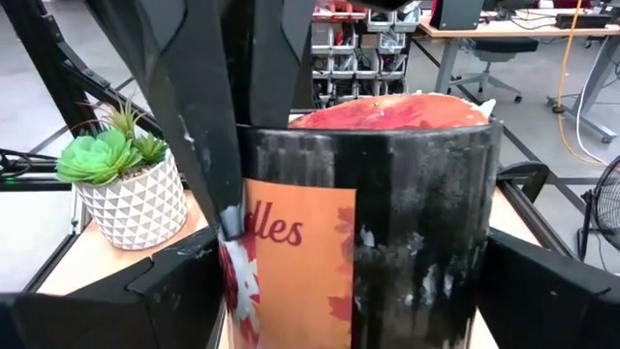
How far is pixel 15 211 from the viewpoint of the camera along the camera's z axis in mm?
506

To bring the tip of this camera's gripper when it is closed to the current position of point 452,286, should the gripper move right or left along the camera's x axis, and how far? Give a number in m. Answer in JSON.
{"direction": "right", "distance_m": 0.021}

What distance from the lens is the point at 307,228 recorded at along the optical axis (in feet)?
0.21

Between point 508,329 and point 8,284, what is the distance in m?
0.56

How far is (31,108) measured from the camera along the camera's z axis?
254.8 centimetres

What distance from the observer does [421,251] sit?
6.5cm

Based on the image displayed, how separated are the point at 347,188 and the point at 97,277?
0.48 meters

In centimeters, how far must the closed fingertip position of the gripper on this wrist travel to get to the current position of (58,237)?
53.7

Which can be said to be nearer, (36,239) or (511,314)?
(511,314)

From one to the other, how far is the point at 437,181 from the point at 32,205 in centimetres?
67.2

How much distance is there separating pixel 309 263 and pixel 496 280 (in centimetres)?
5.3

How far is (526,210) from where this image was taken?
49.3 centimetres

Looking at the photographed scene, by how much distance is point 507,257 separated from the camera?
0.258 ft

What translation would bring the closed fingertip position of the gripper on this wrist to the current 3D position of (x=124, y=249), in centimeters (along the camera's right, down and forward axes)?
(-28.3, 8.8, 34.1)

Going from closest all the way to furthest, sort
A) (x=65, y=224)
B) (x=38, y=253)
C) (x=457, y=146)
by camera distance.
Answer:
(x=457, y=146) < (x=38, y=253) < (x=65, y=224)

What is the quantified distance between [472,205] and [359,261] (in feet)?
0.09

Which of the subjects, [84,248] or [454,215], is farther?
[84,248]

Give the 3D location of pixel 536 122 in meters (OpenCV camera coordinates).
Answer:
(1.609, -0.384, 2.225)

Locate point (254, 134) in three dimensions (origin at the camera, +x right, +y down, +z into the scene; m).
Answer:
(-0.012, -0.009, 0.065)

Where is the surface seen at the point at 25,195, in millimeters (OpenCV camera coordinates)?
(-501, 33, 541)

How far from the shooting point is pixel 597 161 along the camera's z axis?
184.8 cm

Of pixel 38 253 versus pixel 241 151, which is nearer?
pixel 241 151

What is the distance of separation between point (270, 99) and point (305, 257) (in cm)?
4.0

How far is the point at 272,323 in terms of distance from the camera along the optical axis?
73mm

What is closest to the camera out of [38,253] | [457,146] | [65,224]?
[457,146]

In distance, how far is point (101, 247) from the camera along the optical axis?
45.4 centimetres

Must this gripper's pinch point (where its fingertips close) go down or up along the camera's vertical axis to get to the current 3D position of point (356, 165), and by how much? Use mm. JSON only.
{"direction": "up", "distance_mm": 21}
